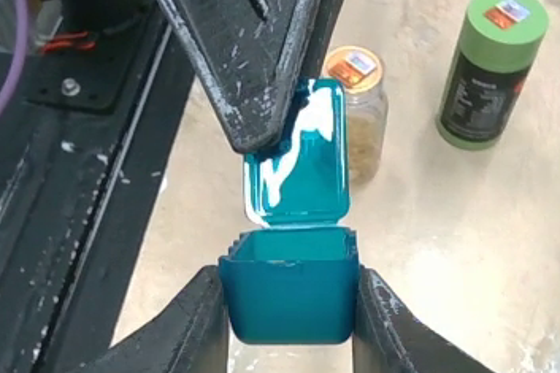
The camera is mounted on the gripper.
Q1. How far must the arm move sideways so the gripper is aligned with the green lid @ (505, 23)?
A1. right 4.9 in

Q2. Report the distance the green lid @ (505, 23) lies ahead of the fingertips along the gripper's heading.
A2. 9.5 in

